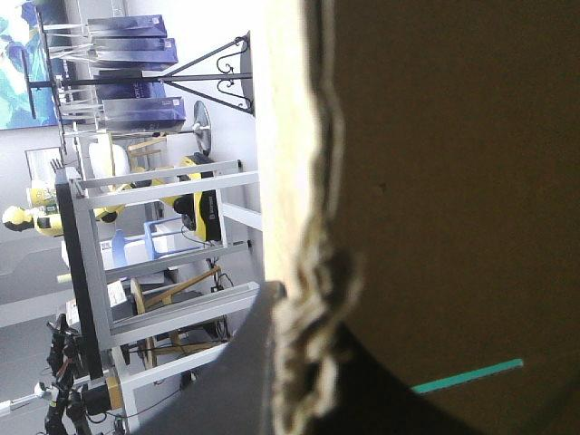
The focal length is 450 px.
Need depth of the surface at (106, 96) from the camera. approximately 2.05 m
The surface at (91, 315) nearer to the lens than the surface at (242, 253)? yes
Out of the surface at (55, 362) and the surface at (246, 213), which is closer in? the surface at (55, 362)
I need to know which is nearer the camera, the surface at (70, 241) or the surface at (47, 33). the surface at (70, 241)
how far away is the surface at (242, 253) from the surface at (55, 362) approximately 1.41 m
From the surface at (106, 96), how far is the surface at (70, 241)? approximately 0.79 m
